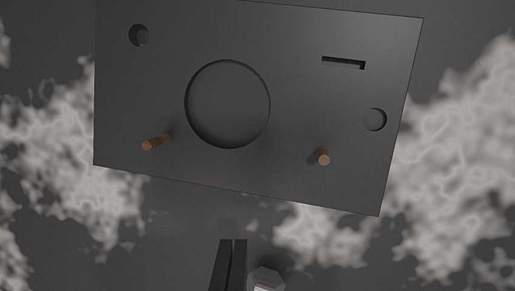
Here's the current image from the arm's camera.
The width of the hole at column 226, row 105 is 4.6 cm.
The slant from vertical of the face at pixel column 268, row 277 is 0 deg.
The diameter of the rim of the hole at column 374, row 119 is 1.2 cm.
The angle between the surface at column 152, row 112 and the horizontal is 0 deg.
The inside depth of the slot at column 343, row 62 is 0.7 cm.
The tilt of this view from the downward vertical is 15 deg.
